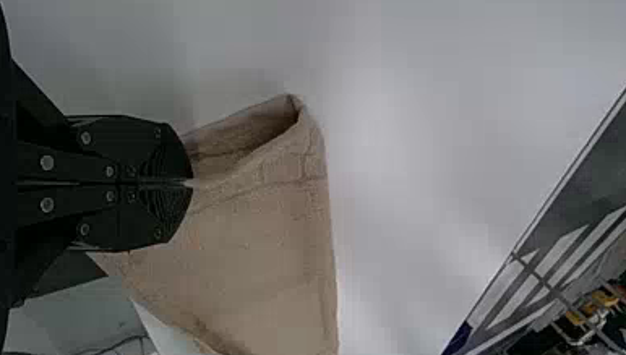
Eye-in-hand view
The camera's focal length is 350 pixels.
> How far is point 284,130 from where the picture was taken?
23.7 centimeters.
> What's the z-distance of point 344,73 from the camera?
23.4 centimeters.
> Find the towel and give the pixel.
265,232
